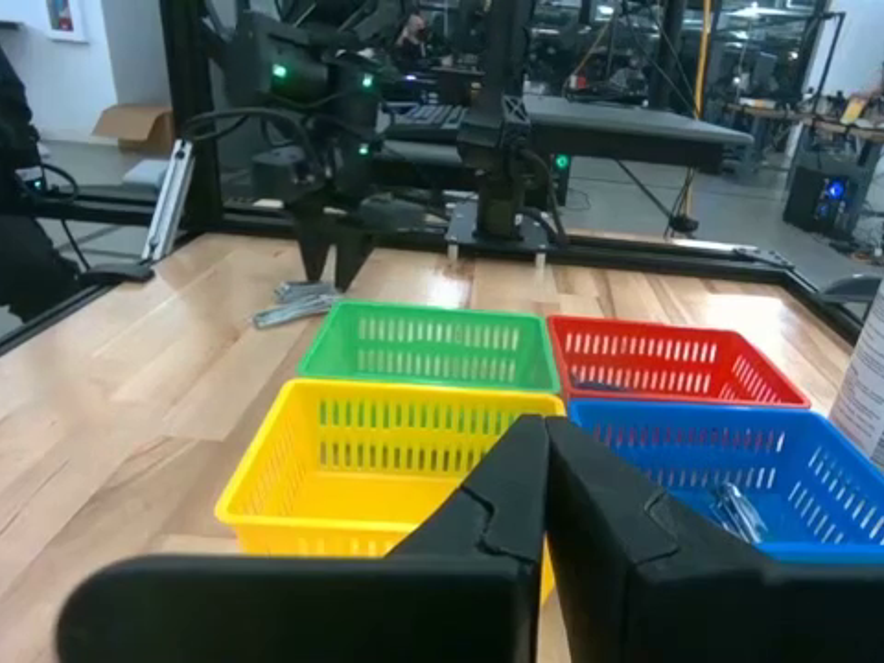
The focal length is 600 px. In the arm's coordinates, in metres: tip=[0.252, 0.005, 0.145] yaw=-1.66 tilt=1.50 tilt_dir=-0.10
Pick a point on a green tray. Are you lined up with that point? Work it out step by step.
Green tray: pixel (383, 341)
Where the gripper would land if lowered vertically: below the image
Offset right in the image ≈ -0.081 m
Offset up in the image ≈ 0.307 m
Image right, in the arm's axes = (cos(yaw), sin(yaw)) = (cos(-1.66), sin(-1.66)) = (-0.089, -0.996)
Image up, in the arm's axes = (-sin(yaw), cos(yaw)) = (0.996, -0.089)
Move = offset right · image right + offset up · image up = -0.081 · (-0.089, -0.996) + 0.307 · (0.996, -0.089) = (0.313, 0.053) m
Target = tip + move = (0.252, 0.005) + (0.313, 0.053) = (0.565, 0.058) m
Length of the move = √(0.313² + 0.053²) = 0.317 m
Lined up (within 0.02 m)? 0.317 ≥ 0.02, so no
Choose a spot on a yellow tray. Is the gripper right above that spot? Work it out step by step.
Yellow tray: pixel (367, 448)
Where the gripper would land if lowered vertically: below the image
Offset right in the image ≈ -0.070 m
Offset up in the image ≈ 0.191 m
Image right, in the arm's axes = (cos(yaw), sin(yaw)) = (cos(-1.66), sin(-1.66)) = (-0.089, -0.996)
Image up, in the arm's axes = (-sin(yaw), cos(yaw)) = (0.996, -0.089)
Move = offset right · image right + offset up · image up = -0.070 · (-0.089, -0.996) + 0.191 · (0.996, -0.089) = (0.196, 0.053) m
Target = tip + move = (0.252, 0.005) + (0.196, 0.053) = (0.448, 0.058) m
Length of the move = √(0.196² + 0.053²) = 0.203 m
Lined up (within 0.02 m)? 0.203 ≥ 0.02, so no
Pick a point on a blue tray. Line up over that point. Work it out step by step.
Blue tray: pixel (838, 514)
Where the gripper would land if lowered vertically: below the image
Offset right in the image ≈ 0.182 m
Offset up in the image ≈ 0.150 m
Image right, in the arm's axes = (cos(yaw), sin(yaw)) = (cos(-1.66), sin(-1.66)) = (-0.089, -0.996)
Image up, in the arm's axes = (-sin(yaw), cos(yaw)) = (0.996, -0.089)
Move = offset right · image right + offset up · image up = 0.182 · (-0.089, -0.996) + 0.150 · (0.996, -0.089) = (0.133, -0.195) m
Target = tip + move = (0.252, 0.005) + (0.133, -0.195) = (0.385, -0.190) m
Length of the move = √(0.133² + (-0.195)²) = 0.236 m
Lined up before moving (within 0.02 m)? 0.236 ≥ 0.02, so no
